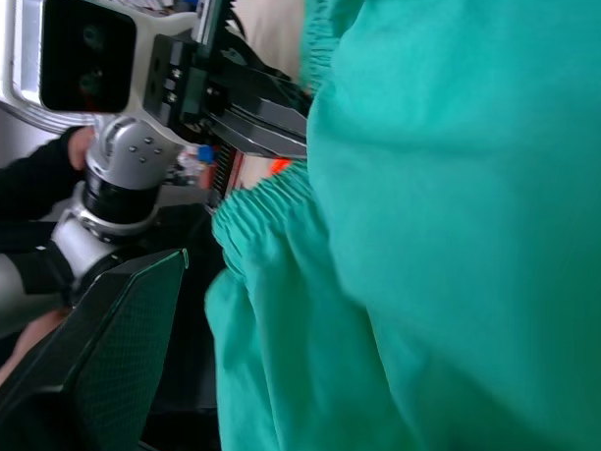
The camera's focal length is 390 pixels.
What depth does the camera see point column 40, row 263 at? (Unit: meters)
0.279
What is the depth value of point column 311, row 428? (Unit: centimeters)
9.0
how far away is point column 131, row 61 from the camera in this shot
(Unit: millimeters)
156
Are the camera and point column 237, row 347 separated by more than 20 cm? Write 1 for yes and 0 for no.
0
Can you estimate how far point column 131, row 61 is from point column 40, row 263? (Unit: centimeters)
19.6
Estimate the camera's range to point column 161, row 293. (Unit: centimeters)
8.7
